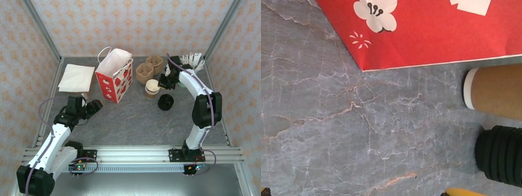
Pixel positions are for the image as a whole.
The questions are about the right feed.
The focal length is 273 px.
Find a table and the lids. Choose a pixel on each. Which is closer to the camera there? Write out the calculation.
Table: at (272, 106), depth ≈ 20.9 cm
Lids: at (509, 156), depth ≈ 38.8 cm
Depths: 20.9 < 38.8
Closer: table
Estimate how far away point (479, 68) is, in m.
0.390
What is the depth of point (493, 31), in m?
0.159
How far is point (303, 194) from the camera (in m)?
0.231
